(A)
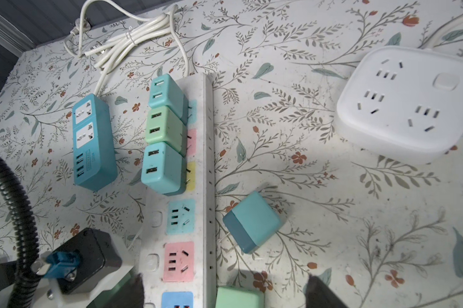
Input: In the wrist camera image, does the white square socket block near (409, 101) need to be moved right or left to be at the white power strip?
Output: Left
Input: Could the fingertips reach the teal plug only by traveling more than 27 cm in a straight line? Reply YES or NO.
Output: NO
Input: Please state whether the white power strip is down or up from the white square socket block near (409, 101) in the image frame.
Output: Down
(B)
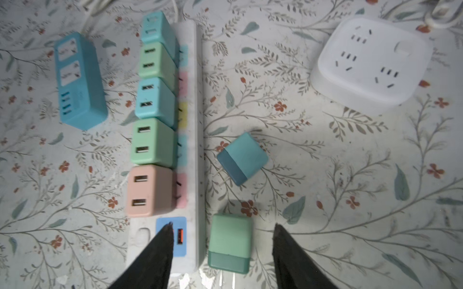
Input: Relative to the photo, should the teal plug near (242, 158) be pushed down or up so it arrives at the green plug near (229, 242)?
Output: Down
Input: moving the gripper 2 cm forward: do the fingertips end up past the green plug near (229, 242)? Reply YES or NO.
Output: NO
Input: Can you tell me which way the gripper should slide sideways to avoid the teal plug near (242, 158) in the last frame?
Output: Left
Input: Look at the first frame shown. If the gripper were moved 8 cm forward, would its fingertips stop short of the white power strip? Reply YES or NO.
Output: YES
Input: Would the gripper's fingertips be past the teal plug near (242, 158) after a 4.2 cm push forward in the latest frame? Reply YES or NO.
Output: NO
